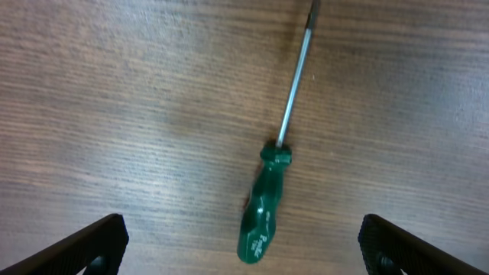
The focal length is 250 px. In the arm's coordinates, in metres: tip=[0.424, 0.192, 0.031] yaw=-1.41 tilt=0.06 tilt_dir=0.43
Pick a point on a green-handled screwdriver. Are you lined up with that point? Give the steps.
Green-handled screwdriver: pixel (257, 231)
Spot straight below the gripper: (245, 168)
Offset right in the picture ≈ 0.007 m
Offset up in the picture ≈ -0.027 m
Picture right, in the arm's axes = (cos(yaw), sin(yaw)) = (cos(-1.41), sin(-1.41)) = (0.160, -0.987)
Picture up, in the arm's axes = (-sin(yaw), cos(yaw)) = (0.987, 0.160)
Move = offset right × picture right + offset up × picture up = 0.007 × (0.160, -0.987) + (-0.027) × (0.987, 0.160) = (-0.026, -0.011) m
New position = tip + move = (0.424, 0.192) + (-0.026, -0.011) = (0.398, 0.181) m
Length of the move = √((-0.026)² + (-0.011)²) = 0.028 m
Lined up (within 0.02 m)? 0.028 ≥ 0.02, so no
